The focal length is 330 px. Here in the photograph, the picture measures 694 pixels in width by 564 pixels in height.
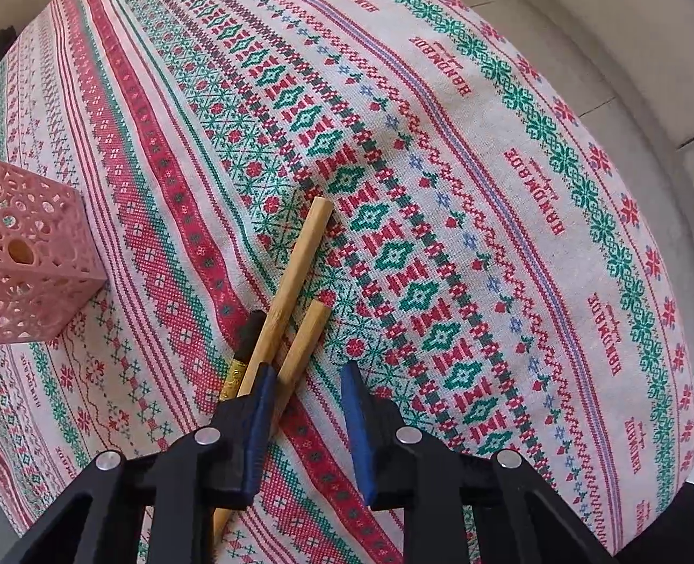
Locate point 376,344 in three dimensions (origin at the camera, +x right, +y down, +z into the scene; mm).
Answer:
(12, 25, 132)

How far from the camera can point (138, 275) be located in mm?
143

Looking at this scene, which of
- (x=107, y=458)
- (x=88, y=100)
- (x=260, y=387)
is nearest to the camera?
(x=107, y=458)

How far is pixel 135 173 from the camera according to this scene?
5.75 inches

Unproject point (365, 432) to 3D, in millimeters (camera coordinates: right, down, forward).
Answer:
(6, 41, 84)

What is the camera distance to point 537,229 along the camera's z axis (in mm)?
130

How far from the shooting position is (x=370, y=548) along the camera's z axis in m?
0.125

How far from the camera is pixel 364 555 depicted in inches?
4.91

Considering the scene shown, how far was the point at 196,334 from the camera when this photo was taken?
13.9 centimetres

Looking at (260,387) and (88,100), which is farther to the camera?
(88,100)

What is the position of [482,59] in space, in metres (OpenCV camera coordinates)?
(0.074, -0.115, 0.134)

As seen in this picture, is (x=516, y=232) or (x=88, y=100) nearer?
(x=516, y=232)

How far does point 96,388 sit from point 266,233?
136mm

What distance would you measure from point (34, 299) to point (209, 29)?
0.619 feet

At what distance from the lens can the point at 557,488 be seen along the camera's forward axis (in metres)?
0.120

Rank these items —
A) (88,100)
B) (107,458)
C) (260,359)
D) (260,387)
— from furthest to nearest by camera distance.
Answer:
(88,100) > (260,359) > (260,387) > (107,458)

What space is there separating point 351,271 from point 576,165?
126 millimetres

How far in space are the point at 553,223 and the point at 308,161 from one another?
11.5 cm

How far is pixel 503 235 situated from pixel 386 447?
100mm

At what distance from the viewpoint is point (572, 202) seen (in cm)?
12.9

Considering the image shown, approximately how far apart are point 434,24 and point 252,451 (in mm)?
211

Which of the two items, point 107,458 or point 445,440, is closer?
point 107,458

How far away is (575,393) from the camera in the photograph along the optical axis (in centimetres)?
12.4
